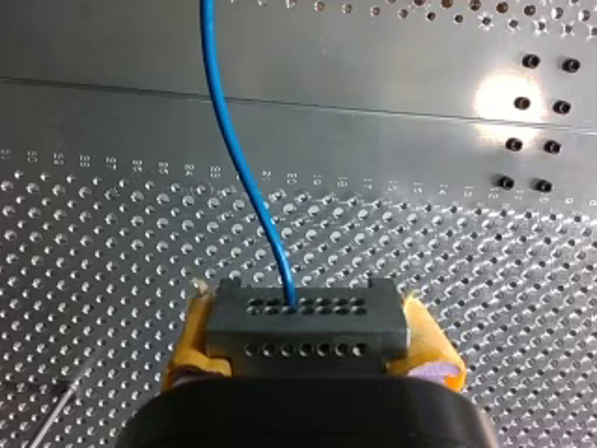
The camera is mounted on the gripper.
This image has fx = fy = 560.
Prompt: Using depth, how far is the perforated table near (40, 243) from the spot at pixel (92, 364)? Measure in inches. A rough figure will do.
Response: About 5 in

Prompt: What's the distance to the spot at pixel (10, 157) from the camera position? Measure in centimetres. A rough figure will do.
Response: About 43 cm

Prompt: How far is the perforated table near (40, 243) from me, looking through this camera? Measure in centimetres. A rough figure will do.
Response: About 45 cm

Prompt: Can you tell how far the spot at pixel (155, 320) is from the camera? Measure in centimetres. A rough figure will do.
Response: About 47 cm

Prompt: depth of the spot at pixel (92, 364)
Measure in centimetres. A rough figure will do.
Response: About 48 cm

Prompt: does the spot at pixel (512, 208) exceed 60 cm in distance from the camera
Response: Nope

